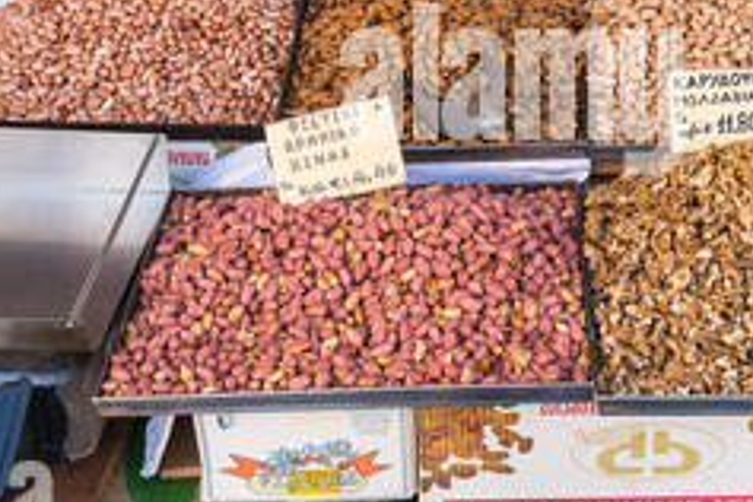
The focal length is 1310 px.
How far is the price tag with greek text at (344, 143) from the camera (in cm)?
218.8
